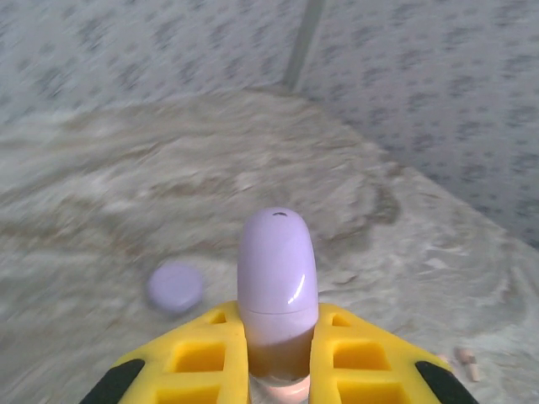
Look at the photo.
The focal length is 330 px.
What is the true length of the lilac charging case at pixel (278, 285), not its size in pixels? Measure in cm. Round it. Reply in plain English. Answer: The longest measurement of the lilac charging case at pixel (278, 285) is around 4 centimeters.
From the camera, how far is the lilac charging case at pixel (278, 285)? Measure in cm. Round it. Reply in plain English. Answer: From the lens, the lilac charging case at pixel (278, 285) is about 7 centimeters away.
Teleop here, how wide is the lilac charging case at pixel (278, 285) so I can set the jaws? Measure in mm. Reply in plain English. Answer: The true width of the lilac charging case at pixel (278, 285) is 18 millimeters.
